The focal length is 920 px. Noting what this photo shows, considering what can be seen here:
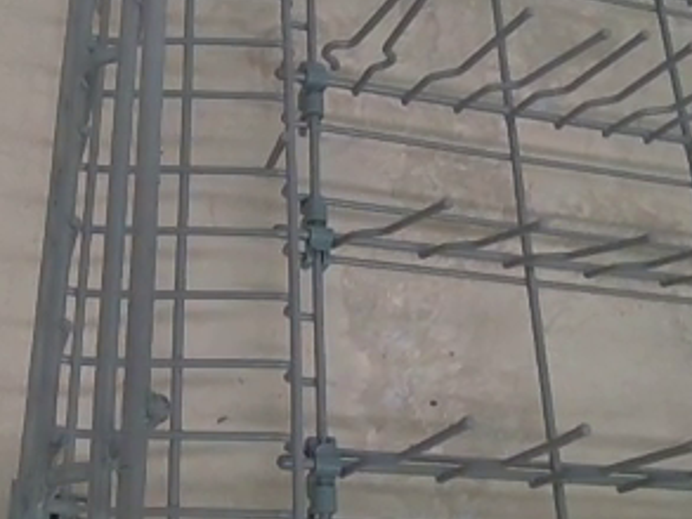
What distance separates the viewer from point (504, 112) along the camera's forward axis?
531mm

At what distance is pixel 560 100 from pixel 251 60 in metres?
0.187

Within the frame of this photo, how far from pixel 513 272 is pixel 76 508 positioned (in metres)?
0.260

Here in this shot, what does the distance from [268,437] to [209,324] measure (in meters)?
0.058

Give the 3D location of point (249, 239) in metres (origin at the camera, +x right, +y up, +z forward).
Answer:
(-0.047, 0.010, 0.442)

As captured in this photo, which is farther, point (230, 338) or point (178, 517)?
point (230, 338)

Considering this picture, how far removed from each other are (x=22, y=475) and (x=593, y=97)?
0.389 metres

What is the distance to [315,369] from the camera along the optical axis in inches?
16.87

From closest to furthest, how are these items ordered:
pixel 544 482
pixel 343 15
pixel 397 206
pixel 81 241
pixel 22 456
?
pixel 22 456
pixel 81 241
pixel 544 482
pixel 397 206
pixel 343 15

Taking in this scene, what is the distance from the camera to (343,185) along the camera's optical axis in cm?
47.4

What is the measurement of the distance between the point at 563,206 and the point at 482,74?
0.294ft

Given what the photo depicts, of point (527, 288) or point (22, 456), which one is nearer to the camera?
point (22, 456)

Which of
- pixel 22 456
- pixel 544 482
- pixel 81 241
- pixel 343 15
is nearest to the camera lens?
pixel 22 456

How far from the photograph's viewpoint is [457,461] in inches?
16.87

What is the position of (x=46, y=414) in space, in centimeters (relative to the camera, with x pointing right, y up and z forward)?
(-12.0, -6.2, 35.9)

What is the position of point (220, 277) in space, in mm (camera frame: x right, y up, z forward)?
(-59, -8, 428)

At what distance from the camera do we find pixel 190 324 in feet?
1.356

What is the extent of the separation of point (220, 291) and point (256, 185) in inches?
2.43

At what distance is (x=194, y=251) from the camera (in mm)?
428

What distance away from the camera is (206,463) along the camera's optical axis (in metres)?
0.392

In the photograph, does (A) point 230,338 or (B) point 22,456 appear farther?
(A) point 230,338

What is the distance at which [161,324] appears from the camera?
40.8cm

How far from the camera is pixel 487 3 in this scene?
1.860ft
